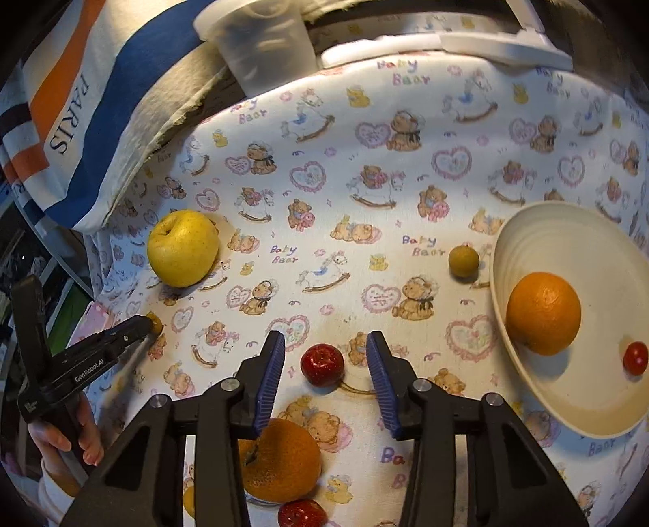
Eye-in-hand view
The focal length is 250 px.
Q1. Say which is more distant from the camera: point (308, 185) or the small red fruit near (322, 363). Use a full sentence.
A1. Between point (308, 185) and the small red fruit near (322, 363), the greater distance from the camera belongs to point (308, 185).

Q2. Point (201, 244) — depth, in cm? Use a full sentence.
A2. Relative to the camera, point (201, 244) sits at a depth of 23.7 centimeters.

Q3. What's the camera depth reading for the small yellow-green fruit near (463, 261), in cm? Use a full sentence.
A3. The small yellow-green fruit near (463, 261) is at a depth of 15.6 centimeters.

Q4. Depth of point (316, 477) from the viewer, in cm? Use a full sentence.
A4. The distance from the camera to point (316, 477) is 9.7 centimeters.

Q5. How far back from the lens is point (360, 327), in cm? Use a full sentence.
A5. Point (360, 327) lies at roughly 16.8 centimeters from the camera.

Q6. How far into the scene is point (446, 386), counting from the camera, in cm? Use a full sentence.
A6. The camera is separated from point (446, 386) by 12.3 centimeters.

Q7. Distance of point (503, 125) from the lens, in cm? Use a full sentence.
A7. The distance from the camera to point (503, 125) comes out to 13.4 centimeters.

Q8. Is the separation between point (415, 223) and the camera under 30 centimeters? (Y/N)
A8. Y

